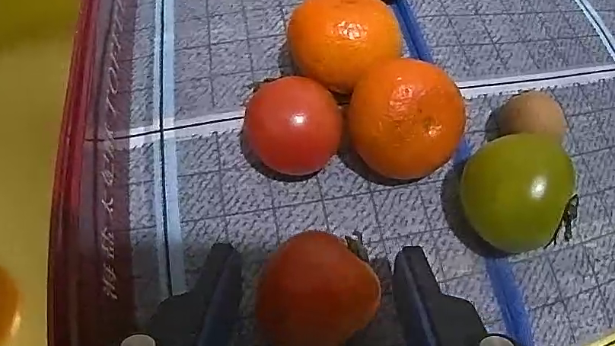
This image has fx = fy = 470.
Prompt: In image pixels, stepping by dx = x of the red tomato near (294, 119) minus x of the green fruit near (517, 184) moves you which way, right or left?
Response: left

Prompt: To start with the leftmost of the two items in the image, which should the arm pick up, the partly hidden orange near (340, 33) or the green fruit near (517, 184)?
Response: the partly hidden orange

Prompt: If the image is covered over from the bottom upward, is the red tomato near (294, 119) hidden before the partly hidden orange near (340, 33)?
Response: yes

